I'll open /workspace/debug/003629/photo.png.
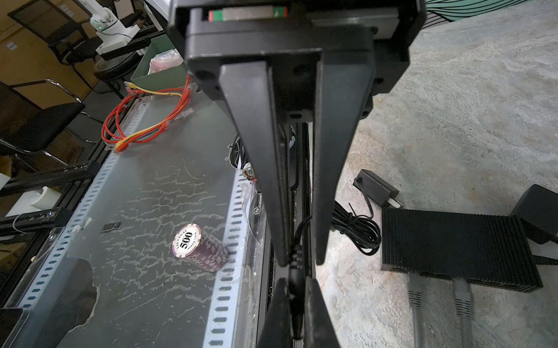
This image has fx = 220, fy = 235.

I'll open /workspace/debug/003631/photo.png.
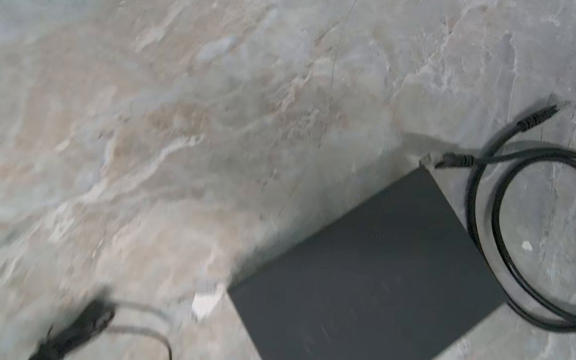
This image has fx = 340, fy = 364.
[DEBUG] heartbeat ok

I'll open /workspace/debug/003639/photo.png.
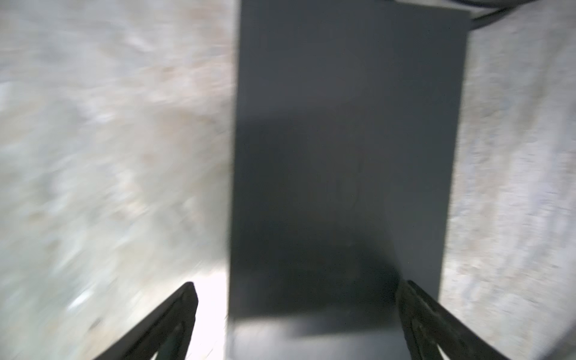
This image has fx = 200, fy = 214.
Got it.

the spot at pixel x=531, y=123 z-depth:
5 in.
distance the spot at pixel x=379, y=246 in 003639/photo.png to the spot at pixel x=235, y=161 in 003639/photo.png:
4 in.
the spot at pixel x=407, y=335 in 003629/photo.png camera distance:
9 in.
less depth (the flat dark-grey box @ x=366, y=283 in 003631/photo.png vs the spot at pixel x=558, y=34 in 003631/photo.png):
The flat dark-grey box @ x=366, y=283 in 003631/photo.png.
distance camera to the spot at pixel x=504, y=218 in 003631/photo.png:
11 in.
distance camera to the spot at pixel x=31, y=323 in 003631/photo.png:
8 in.
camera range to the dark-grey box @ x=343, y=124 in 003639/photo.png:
5 in.
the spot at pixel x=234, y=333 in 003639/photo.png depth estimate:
5 in.
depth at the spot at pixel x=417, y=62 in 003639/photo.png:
5 in.
